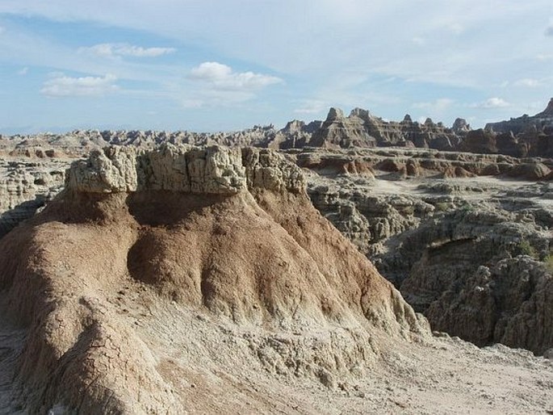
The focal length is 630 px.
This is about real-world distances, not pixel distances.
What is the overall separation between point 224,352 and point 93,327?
438 centimetres

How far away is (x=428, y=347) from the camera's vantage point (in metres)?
21.6

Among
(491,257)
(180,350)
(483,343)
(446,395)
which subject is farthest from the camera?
(491,257)

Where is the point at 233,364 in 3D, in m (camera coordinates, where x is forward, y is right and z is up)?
(15.23, -1.03, -3.80)

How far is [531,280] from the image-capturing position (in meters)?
28.9

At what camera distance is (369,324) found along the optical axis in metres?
20.8

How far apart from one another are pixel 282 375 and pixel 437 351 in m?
7.70

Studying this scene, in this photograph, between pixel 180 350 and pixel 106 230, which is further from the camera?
pixel 106 230

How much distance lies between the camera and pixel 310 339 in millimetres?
17094

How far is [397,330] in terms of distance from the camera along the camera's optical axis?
2148cm

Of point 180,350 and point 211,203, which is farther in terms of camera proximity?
point 211,203

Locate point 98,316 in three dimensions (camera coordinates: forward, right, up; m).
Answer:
(12.62, -3.58, -2.19)

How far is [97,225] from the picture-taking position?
1839cm

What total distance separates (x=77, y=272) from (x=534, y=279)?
839 inches

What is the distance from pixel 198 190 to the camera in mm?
19891

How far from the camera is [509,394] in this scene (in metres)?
18.8

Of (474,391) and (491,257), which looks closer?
(474,391)

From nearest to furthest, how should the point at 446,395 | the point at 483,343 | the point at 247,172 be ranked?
the point at 446,395 < the point at 247,172 < the point at 483,343

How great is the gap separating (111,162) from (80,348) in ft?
28.6

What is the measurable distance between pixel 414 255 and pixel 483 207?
9.32 metres

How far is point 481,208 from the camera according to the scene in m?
45.3

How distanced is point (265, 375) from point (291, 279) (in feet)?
12.3

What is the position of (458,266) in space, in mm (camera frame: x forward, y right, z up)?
(37000, 10722, -3487)
